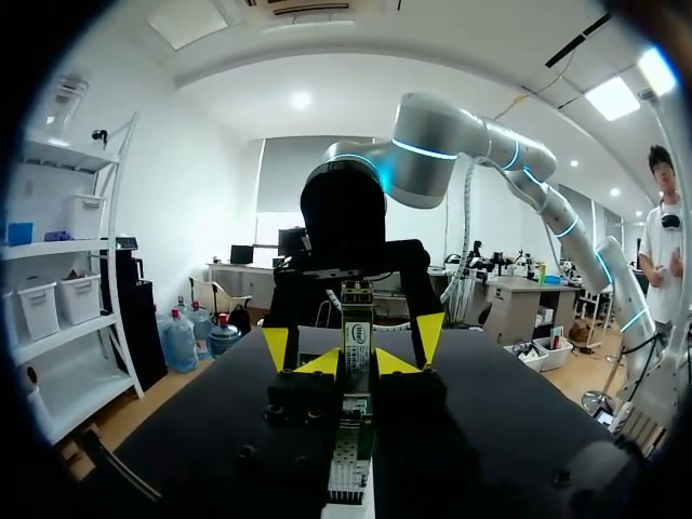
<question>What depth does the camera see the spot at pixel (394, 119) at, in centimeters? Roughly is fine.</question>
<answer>234</answer>
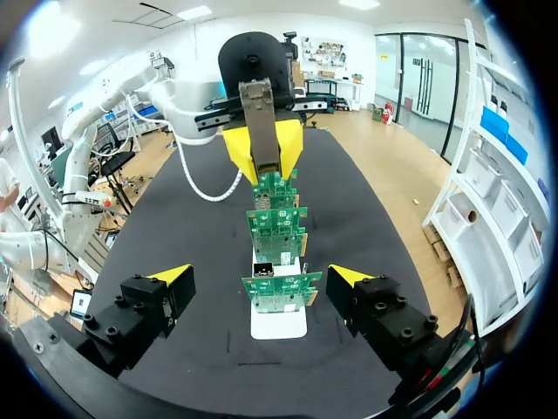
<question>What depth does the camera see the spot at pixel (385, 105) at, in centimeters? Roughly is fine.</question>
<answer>293</answer>
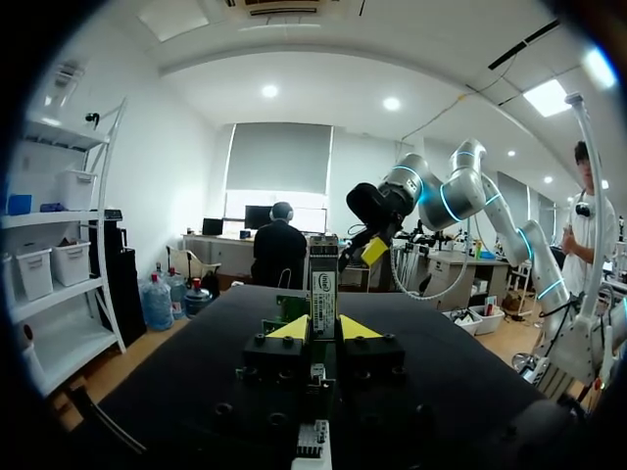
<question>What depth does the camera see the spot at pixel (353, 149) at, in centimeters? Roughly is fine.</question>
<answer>303</answer>
